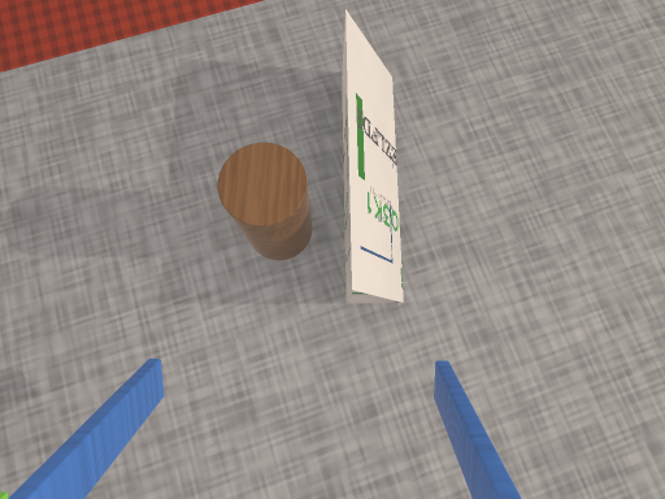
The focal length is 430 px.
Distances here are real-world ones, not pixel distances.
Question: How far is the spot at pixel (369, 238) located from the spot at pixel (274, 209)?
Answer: roughly 2.1 in

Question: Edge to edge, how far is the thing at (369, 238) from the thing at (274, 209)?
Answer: roughly 0.7 in

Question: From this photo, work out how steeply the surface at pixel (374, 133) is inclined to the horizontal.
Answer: roughly 60 deg

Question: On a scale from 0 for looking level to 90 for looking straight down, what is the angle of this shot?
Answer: roughly 77 deg

